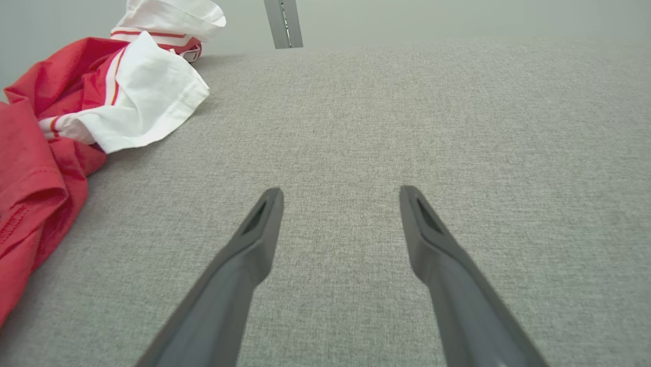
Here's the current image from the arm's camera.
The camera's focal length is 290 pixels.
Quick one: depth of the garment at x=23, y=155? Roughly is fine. Around 18 cm.
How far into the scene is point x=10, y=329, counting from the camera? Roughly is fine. Around 16 cm.
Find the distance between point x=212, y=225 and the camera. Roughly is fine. Around 18 cm.
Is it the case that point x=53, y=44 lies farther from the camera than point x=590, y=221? Yep.
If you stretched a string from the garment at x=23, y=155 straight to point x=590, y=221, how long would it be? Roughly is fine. Around 34 cm.
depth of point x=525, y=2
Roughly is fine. Around 61 cm.
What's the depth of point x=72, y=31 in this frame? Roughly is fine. Around 75 cm.
